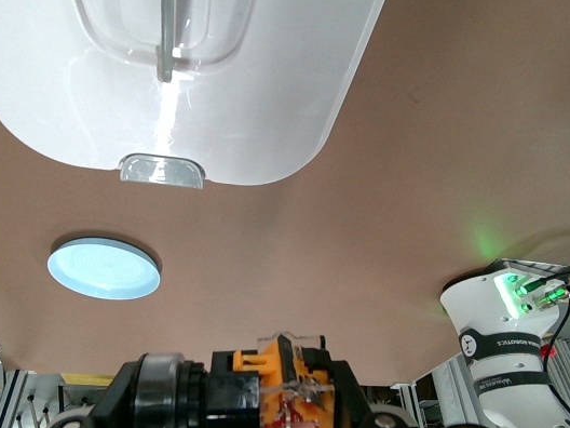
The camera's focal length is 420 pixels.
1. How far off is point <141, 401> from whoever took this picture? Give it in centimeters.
12.5cm
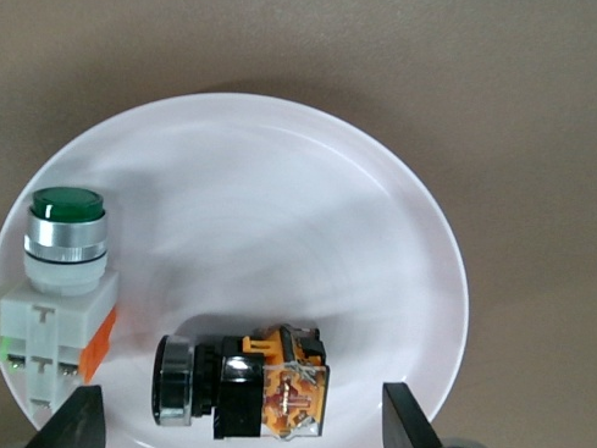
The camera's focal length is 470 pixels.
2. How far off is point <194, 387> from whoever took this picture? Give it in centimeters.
18.1cm
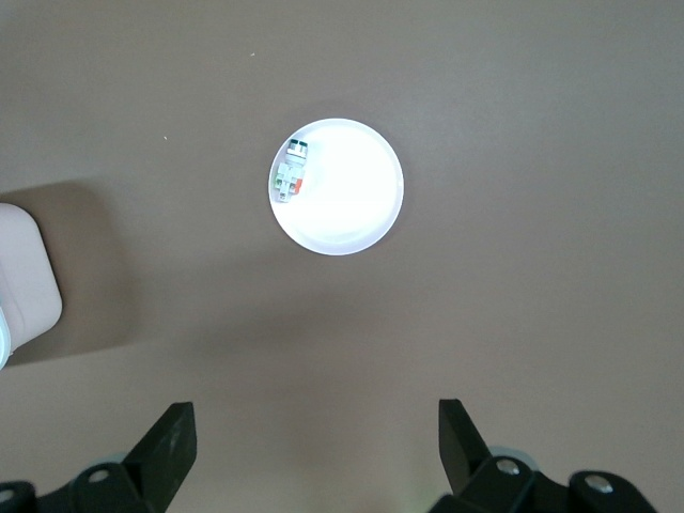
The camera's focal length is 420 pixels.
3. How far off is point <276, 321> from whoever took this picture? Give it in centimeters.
61.8cm
